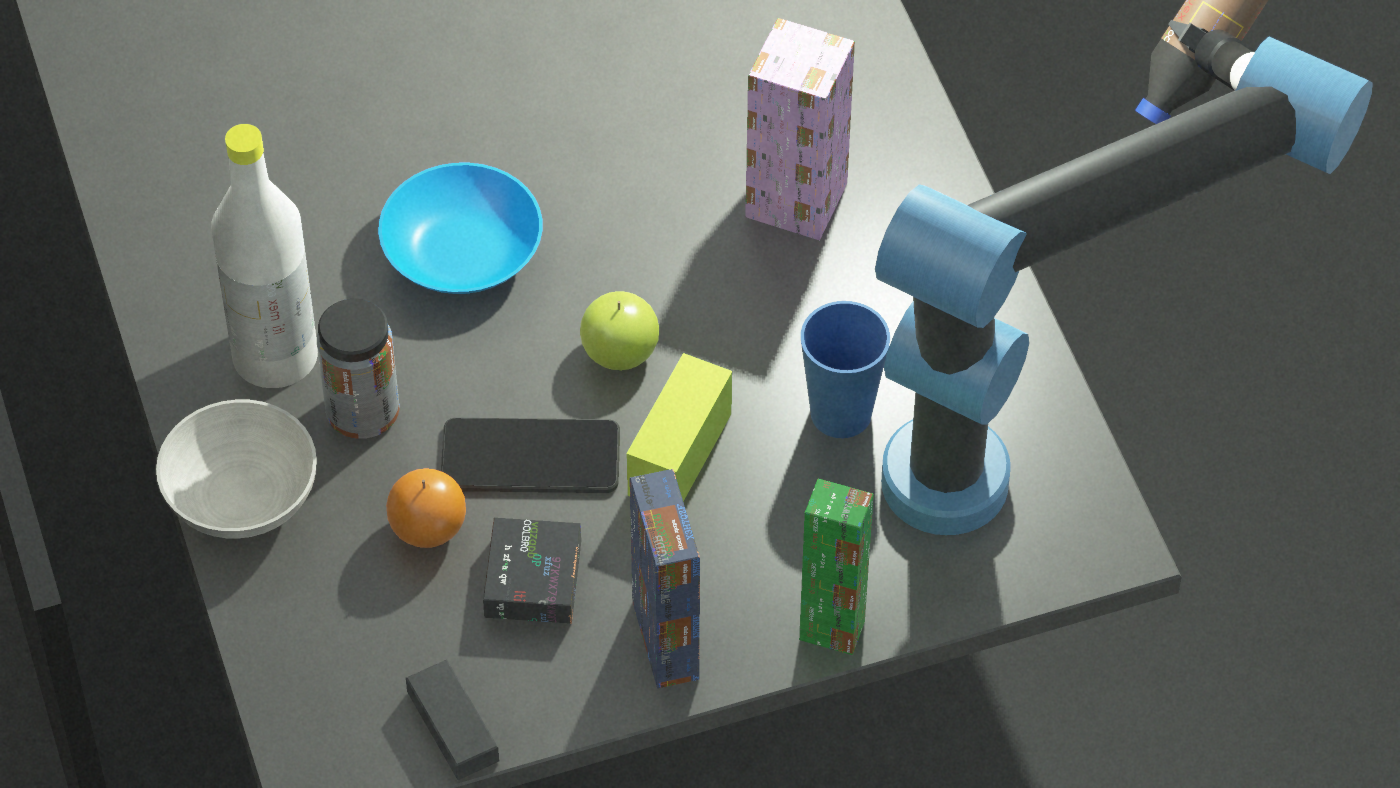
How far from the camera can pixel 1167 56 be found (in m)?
3.479

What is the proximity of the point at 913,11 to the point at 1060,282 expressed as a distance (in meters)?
0.430

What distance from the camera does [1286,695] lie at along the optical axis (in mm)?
4074

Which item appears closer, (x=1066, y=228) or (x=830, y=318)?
(x=1066, y=228)

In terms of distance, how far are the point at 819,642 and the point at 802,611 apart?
4.4 cm

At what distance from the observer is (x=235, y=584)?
3.320 m

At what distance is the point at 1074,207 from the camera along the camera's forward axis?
3088mm

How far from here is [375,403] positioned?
336.5cm

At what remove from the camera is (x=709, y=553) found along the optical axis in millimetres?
3339

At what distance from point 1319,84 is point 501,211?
30.69 inches

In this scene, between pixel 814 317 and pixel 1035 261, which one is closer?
pixel 1035 261

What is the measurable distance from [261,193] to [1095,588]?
77.9 centimetres

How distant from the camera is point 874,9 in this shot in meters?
3.697

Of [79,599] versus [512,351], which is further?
[79,599]

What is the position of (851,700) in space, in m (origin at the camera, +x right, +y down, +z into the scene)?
(0.158, 0.319, 4.069)

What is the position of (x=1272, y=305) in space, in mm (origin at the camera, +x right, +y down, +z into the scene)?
(641, -99, 4369)

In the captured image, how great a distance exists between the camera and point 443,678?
323.6 centimetres
